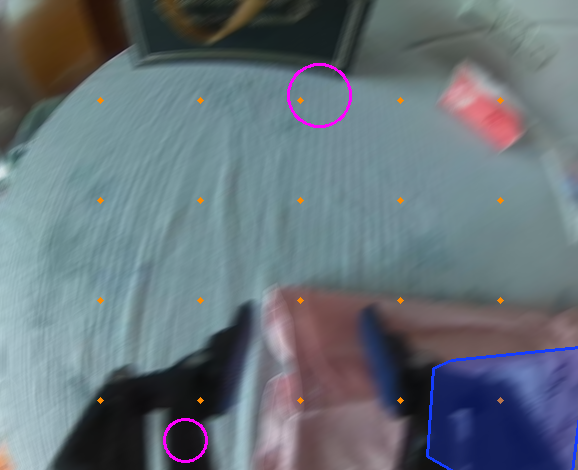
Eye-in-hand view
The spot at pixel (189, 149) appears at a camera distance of 227 mm.
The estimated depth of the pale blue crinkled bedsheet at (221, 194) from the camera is 214 mm.
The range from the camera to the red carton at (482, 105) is 244 mm.
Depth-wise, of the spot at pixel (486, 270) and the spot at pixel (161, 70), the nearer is the spot at pixel (486, 270).
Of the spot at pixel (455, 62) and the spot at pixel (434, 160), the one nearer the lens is the spot at pixel (434, 160).
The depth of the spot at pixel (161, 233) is 198 mm.
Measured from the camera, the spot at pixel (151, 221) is 200 mm away.
